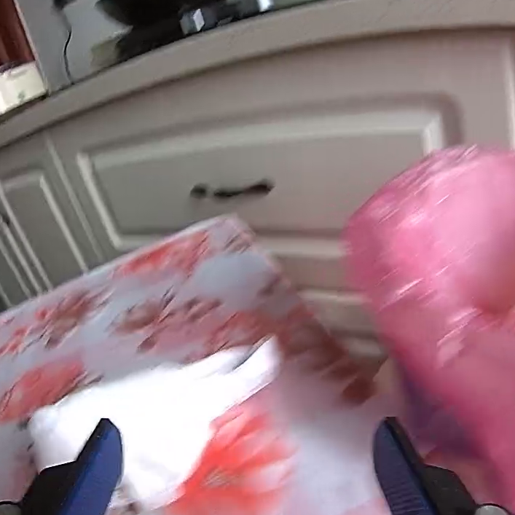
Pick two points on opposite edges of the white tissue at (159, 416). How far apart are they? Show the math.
True size ≈ 5.8 cm
Opposite edges: (146, 370), (180, 485)
Apparent size = √((180 − 146)² + (485 − 370)²) = 120 px
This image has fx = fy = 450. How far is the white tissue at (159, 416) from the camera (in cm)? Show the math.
Depth = focal length × true size ÷ apparent size = 450 × 5.8 ÷ 120 = 21.8 cm
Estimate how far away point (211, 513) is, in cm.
20.1
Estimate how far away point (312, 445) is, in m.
0.219
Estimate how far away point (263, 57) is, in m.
0.435
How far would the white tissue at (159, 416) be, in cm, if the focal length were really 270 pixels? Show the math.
Depth = focal length × true size ÷ apparent size = 270 × 5.8 ÷ 120 = 13.1 cm
